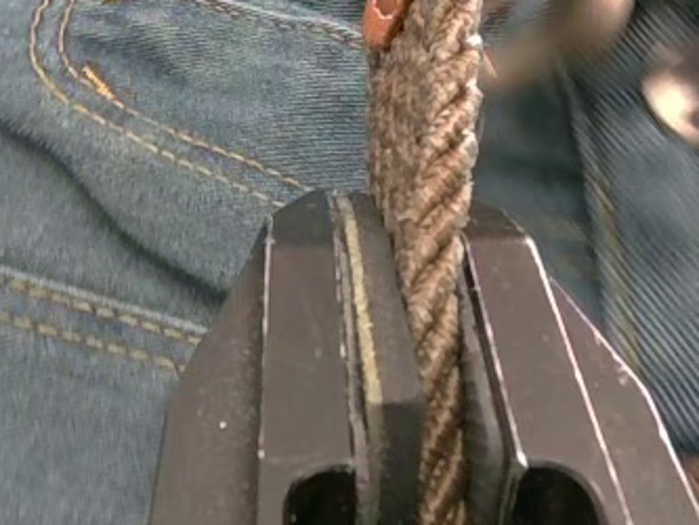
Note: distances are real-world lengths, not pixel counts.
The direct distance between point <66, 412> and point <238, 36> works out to 3.6 inches.
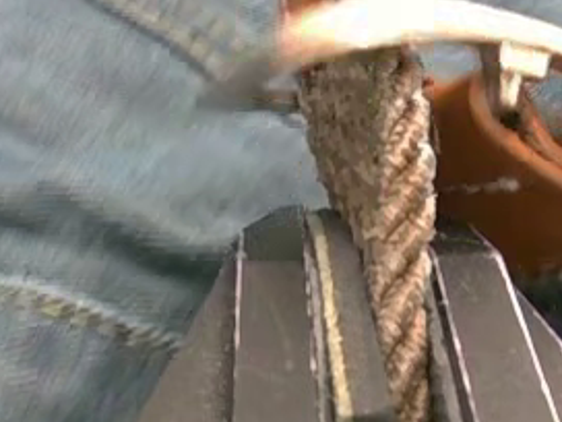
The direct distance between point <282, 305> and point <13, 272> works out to 3.3 inches.
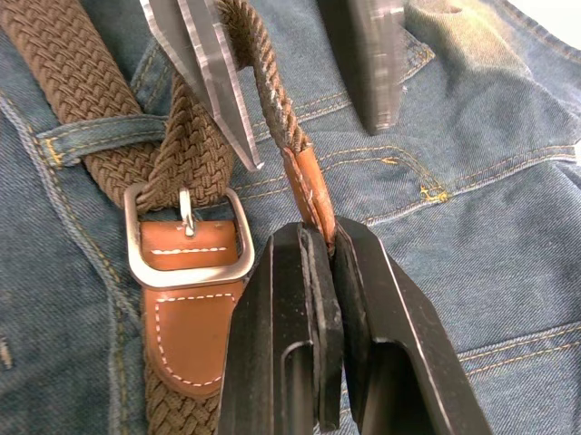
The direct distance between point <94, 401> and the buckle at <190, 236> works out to 2.2 inches.
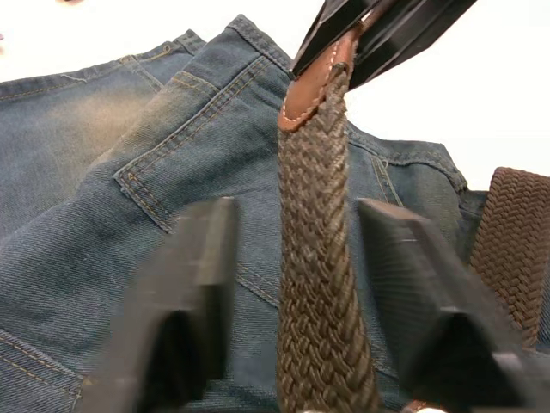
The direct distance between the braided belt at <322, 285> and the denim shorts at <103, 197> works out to 6.4 inches.
